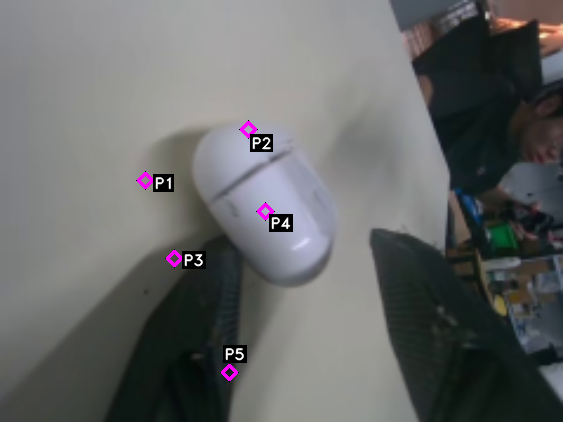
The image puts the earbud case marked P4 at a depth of 75 millimetres.
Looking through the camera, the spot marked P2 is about 79 millimetres away.
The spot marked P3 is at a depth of 85 millimetres.
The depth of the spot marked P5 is 67 millimetres.
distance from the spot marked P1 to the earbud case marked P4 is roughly 30 millimetres
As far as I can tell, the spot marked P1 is 81 millimetres from the camera.
